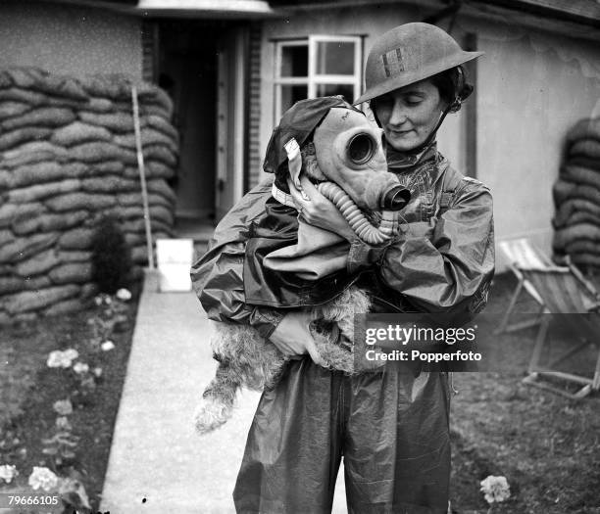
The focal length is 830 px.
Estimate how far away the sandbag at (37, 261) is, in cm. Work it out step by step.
Edges: (16, 274), (58, 254)
Physical size ≈ 33.5 cm
Apparent size = √((58 - 16)² + (274 - 254)²) = 47 px
Distance = focal length × physical size / apparent size = 830 × 33.5 / 47 = 591.6 cm
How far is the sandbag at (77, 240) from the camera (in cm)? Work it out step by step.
Edges: (58, 239), (91, 239)
Physical size ≈ 25.2 cm
Apparent size = 91 - 58 = 33 px
Distance = focal length × physical size / apparent size = 830 × 25.2 / 33 = 633.8 cm
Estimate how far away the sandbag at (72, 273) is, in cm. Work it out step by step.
Edges: (47, 275), (91, 272)
Physical size ≈ 33.0 cm
Apparent size = √((91 - 47)² + (275 - 272)²) = 44 px
Distance = focal length × physical size / apparent size = 830 × 33.0 / 44 = 622.5 cm
